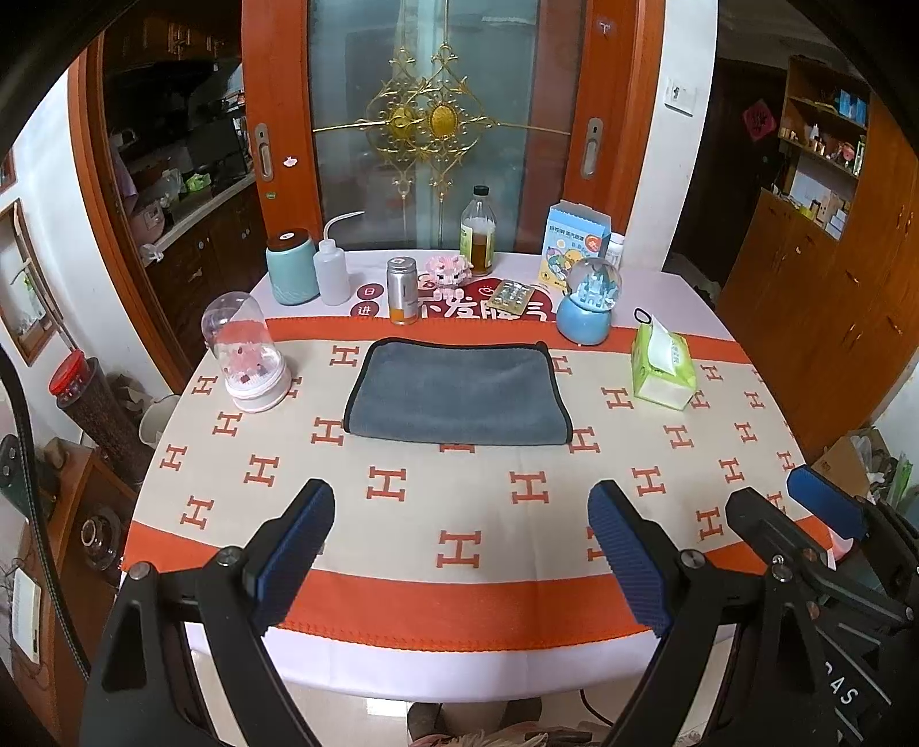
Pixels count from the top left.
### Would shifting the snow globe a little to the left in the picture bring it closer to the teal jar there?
Yes

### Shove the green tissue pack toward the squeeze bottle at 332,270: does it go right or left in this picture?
Left

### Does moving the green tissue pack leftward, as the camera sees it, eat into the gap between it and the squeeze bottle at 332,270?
Yes

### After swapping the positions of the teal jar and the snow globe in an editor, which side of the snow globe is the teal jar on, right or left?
Right

